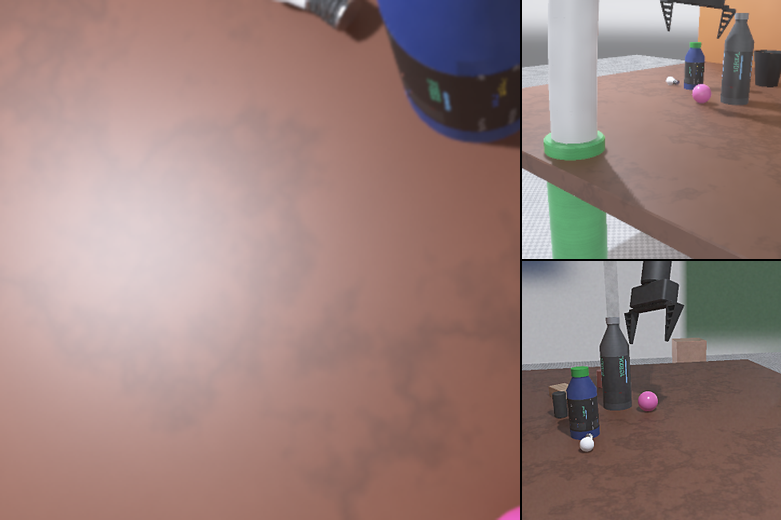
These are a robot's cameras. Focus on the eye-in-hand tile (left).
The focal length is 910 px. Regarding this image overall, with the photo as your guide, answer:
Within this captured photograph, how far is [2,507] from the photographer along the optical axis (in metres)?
0.333

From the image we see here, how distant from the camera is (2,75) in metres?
0.352

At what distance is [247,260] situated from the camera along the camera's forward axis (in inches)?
12.64

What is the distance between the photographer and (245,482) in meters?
0.312

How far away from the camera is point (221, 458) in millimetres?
315

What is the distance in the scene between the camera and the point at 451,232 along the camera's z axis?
0.999 ft

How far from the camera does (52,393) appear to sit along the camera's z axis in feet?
1.093

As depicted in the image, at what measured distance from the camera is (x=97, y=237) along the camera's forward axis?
33.6cm

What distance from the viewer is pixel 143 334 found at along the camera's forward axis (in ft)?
1.074
